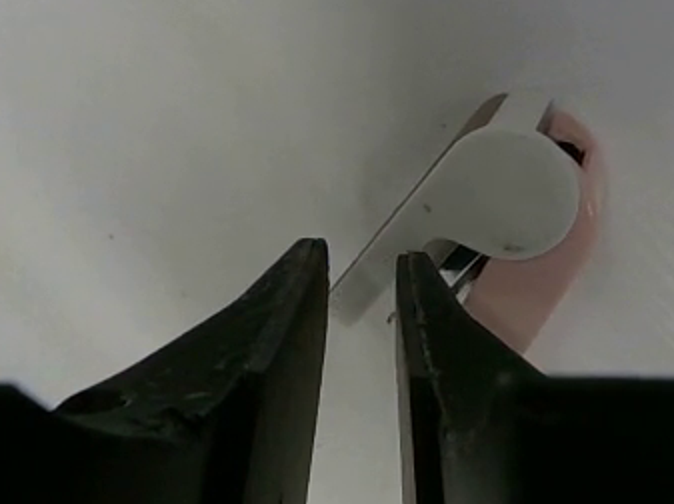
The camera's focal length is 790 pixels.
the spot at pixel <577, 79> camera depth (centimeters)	15
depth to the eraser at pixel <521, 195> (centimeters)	14
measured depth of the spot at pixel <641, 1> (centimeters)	14
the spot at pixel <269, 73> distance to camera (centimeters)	18
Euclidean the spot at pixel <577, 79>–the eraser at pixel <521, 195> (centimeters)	3
